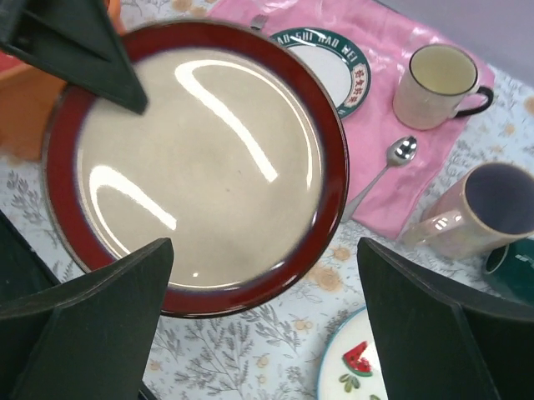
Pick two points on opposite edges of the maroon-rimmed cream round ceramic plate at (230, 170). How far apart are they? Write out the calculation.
True span ≈ 19.8 cm
Edge pixels: (67, 90), (329, 240)
Span in the image = √((329 − 67)² + (240 − 90)²) = 302 px
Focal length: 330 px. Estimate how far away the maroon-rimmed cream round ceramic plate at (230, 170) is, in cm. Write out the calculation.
Depth = focal length × true span / span in the image = 330 × 19.8 / 302 = 21.6 cm
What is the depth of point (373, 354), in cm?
36.5
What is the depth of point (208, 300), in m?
0.216
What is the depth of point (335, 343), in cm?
36.5
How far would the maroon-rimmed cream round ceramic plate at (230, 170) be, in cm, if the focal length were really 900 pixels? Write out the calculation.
Depth = focal length × true span / span in the image = 900 × 19.8 / 302 = 59.0 cm
